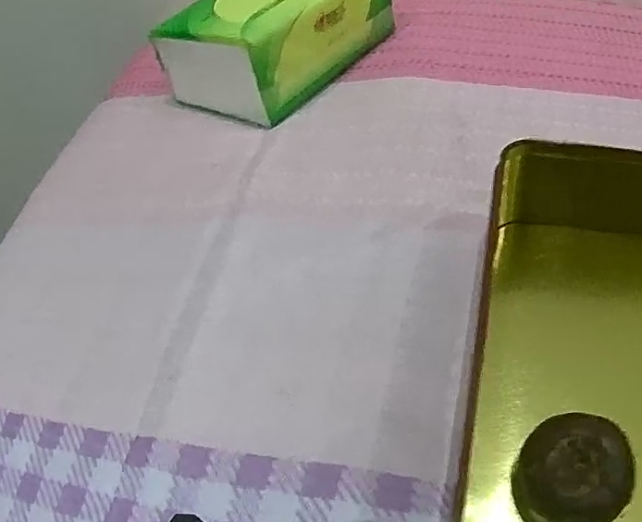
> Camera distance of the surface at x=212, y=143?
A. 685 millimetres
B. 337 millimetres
B. 337 millimetres
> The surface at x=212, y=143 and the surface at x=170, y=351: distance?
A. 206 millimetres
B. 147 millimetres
B. 147 millimetres
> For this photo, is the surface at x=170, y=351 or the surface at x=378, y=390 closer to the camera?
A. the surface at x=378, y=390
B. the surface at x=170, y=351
A. the surface at x=378, y=390
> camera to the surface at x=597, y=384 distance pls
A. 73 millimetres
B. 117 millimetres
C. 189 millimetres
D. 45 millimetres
C. 189 millimetres
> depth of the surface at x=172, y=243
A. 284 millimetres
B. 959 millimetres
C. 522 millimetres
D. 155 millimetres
A. 284 millimetres
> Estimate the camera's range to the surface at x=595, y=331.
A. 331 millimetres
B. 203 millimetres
B. 203 millimetres
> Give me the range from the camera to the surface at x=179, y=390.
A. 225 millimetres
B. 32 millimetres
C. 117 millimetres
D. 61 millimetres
A. 225 millimetres
